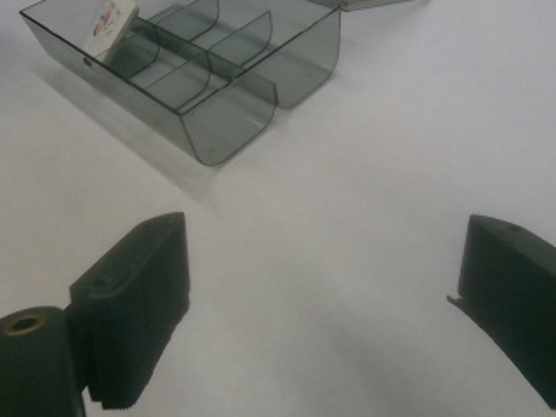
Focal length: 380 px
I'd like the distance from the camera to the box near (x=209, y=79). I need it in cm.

about 25.7 centimeters

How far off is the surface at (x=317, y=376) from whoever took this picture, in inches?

about 5.8 inches

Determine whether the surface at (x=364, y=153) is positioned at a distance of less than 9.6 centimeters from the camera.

no

